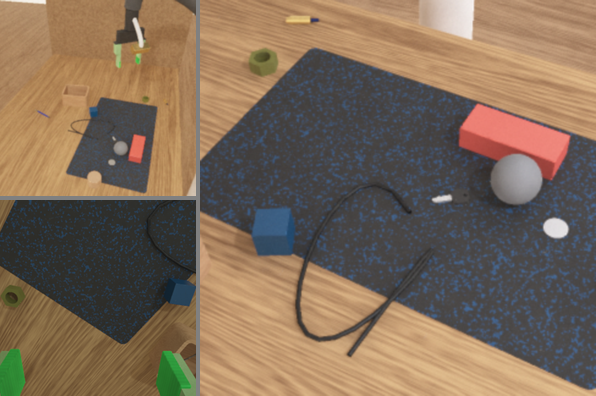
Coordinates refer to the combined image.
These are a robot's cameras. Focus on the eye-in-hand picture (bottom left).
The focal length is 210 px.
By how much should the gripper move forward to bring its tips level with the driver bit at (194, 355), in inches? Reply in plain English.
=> For the fingertips to be even with the driver bit at (194, 355), the arm must advance 9.6 in.
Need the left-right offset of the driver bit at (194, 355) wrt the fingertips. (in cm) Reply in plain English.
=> To line the gripper up with the driver bit at (194, 355), it needs to move 20.2 cm to the right.
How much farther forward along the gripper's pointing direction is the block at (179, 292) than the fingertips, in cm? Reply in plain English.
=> The fingertips would draw level with the block at (179, 292) after a forward move of 21.6 cm.
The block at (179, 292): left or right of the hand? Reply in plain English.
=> With the gripper as reference, the block at (179, 292) sits to the right.
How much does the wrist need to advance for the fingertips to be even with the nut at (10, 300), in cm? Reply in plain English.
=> Along the gripper's pointing direction, the nut at (10, 300) lies ahead of the fingertips by 24.5 cm.
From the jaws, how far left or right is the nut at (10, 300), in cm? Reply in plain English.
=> The sideways correction needed to align the end effector with the nut at (10, 300) is 14.2 cm to the left.
